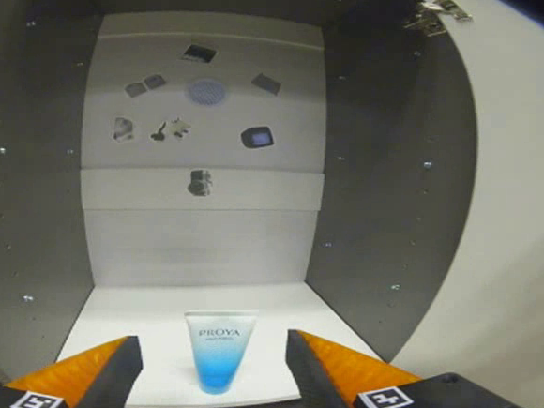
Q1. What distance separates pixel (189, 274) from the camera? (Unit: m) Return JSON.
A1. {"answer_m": 0.449}

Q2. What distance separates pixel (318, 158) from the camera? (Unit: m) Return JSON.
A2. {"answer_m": 0.465}

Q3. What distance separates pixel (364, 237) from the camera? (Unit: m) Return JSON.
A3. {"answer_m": 0.348}

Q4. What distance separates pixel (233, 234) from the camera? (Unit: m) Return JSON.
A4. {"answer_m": 0.457}

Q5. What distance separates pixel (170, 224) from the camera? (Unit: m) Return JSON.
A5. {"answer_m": 0.428}

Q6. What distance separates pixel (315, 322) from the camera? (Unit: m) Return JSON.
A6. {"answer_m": 0.378}

